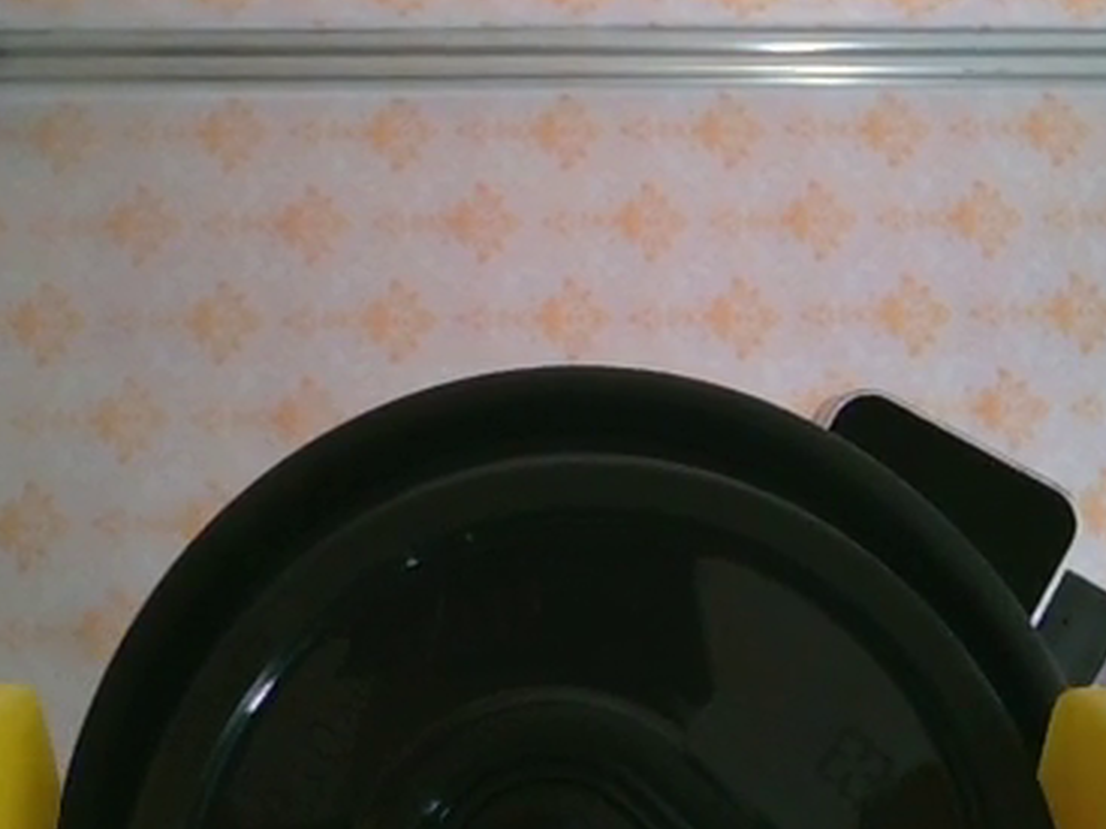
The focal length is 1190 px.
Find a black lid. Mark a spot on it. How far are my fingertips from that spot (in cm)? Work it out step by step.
Where the fingertips would meet: pixel (542, 740), depth ≈ 9.4 cm
Black lid: pixel (574, 728), depth ≈ 8.9 cm
Forward = object depth - fingertip depth = 8.9 - 9.4 = -0.5 cm
Right of the fingertips ≈ 0.2 cm
Down from the fingertips ≈ -0.3 cm
Total distance = √(forward² + right² + down²) = √((-0.5)² + 0.2² + (-0.3)²) = 0.6 cm
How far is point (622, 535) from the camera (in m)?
0.093
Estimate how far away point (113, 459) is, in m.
0.805
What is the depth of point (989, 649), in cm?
9.4
